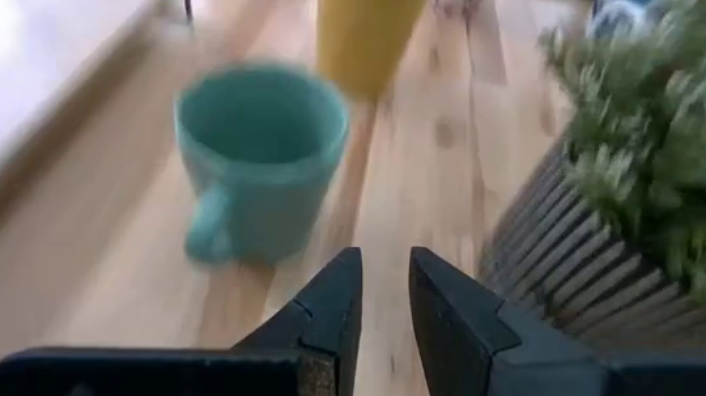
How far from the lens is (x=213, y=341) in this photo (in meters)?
0.237

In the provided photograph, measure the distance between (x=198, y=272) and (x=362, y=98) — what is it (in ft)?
0.718

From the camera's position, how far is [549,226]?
0.219m

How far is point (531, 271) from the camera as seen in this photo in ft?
0.777

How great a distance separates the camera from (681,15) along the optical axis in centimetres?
15.4

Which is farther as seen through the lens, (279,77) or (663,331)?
(279,77)

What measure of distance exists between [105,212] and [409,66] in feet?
1.033

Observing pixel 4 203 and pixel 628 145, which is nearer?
pixel 628 145

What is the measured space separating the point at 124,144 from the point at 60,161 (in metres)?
0.042

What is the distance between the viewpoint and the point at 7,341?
0.217 m

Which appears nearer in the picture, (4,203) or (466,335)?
(466,335)

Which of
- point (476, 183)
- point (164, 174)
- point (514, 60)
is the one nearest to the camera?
point (164, 174)

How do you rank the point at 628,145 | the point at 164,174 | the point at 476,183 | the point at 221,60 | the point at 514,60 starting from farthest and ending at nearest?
the point at 514,60 → the point at 221,60 → the point at 476,183 → the point at 164,174 → the point at 628,145

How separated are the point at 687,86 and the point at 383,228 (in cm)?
19.9

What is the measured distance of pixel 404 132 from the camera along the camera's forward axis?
0.376 metres

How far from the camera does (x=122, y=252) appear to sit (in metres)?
0.258

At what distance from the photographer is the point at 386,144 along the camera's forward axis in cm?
36.2

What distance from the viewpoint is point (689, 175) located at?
14.4 cm

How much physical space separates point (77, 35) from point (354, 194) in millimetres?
235

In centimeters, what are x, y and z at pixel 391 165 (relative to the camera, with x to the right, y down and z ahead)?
(3.1, -2.7, 34.7)

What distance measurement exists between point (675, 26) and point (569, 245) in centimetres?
10.3

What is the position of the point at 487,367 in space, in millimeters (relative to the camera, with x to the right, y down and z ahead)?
(19, 25, 61)

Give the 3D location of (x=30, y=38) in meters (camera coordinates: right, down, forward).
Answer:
(-0.228, -0.113, 0.295)
